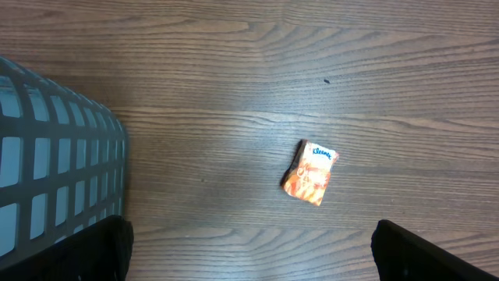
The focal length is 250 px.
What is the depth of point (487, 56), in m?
0.363
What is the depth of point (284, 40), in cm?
35.1
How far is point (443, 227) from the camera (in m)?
0.364
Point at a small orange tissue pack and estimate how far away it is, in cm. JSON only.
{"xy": [307, 178], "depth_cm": 32.4}
